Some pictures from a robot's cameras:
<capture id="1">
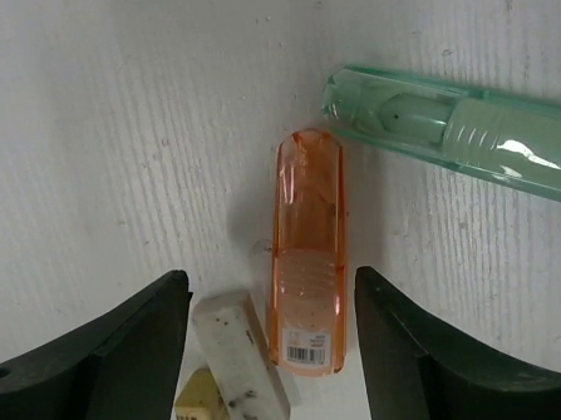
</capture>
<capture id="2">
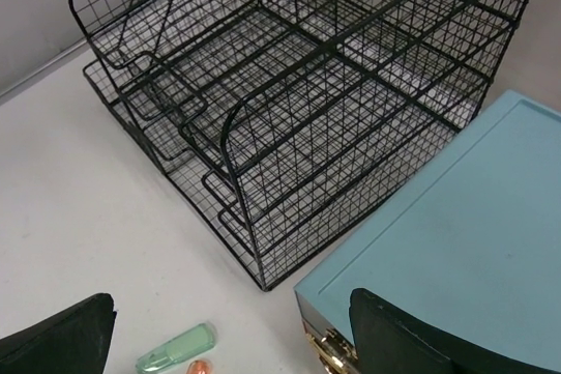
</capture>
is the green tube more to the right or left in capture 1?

right

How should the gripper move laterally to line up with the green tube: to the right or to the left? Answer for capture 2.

left

